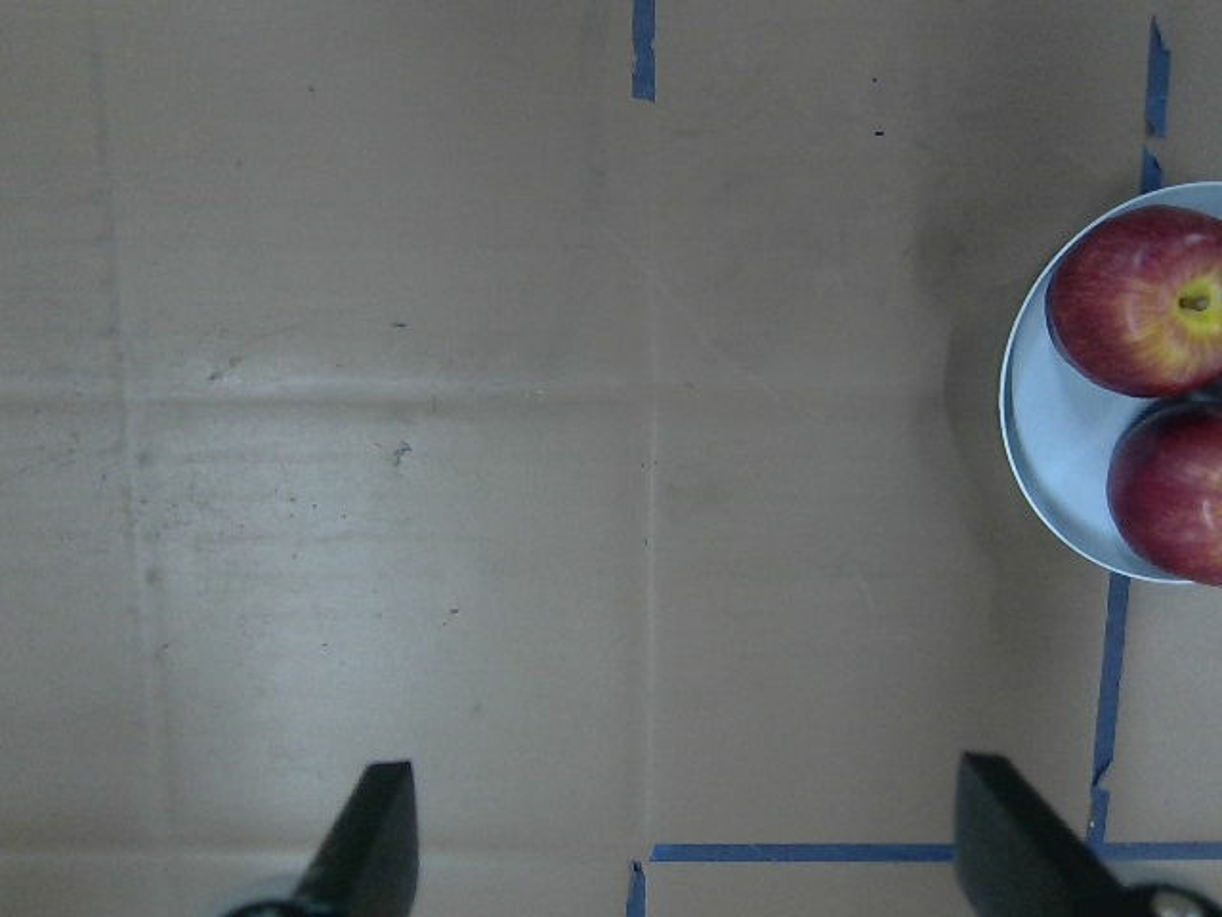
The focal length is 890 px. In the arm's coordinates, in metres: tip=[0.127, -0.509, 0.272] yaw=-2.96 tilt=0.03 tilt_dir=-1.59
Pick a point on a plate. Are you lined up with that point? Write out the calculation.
Plate: at (1062, 425)
Going straight down, the gripper lands at: (641, 537)
Offset right in the image ≈ 0.198 m
Offset up in the image ≈ 0.050 m
Image right, in the arm's axes = (cos(yaw), sin(yaw)) = (cos(-2.96), sin(-2.96)) = (-0.984, -0.181)
Image up, in the arm's axes = (-sin(yaw), cos(yaw)) = (0.181, -0.984)
Move = offset right × image right + offset up × image up = 0.198 × (-0.984, -0.181) + 0.050 × (0.181, -0.984) = (-0.186, -0.085) m
Goal = tip + move = (0.127, -0.509) + (-0.186, -0.085) = (-0.059, -0.594) m
Distance to move = √((-0.186)² + (-0.085)²) = 0.205 m
Lined up (within 0.02 m)? 0.205 ≥ 0.02, so no
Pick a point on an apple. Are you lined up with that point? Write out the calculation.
Apple: at (1135, 291)
Going straight down, the gripper lands at: (641, 537)
Offset right in the image ≈ 0.194 m
Offset up in the image ≈ 0.104 m
Image right, in the arm's axes = (cos(yaw), sin(yaw)) = (cos(-2.96), sin(-2.96)) = (-0.984, -0.181)
Image up, in the arm's axes = (-sin(yaw), cos(yaw)) = (0.181, -0.984)
Move = offset right × image right + offset up × image up = 0.194 × (-0.984, -0.181) + 0.104 × (0.181, -0.984) = (-0.172, -0.137) m
Goal = tip + move = (0.127, -0.509) + (-0.172, -0.137) = (-0.045, -0.646) m
Distance to move = √((-0.172)² + (-0.137)²) = 0.220 m
Lined up (within 0.02 m)? 0.220 ≥ 0.02, so no
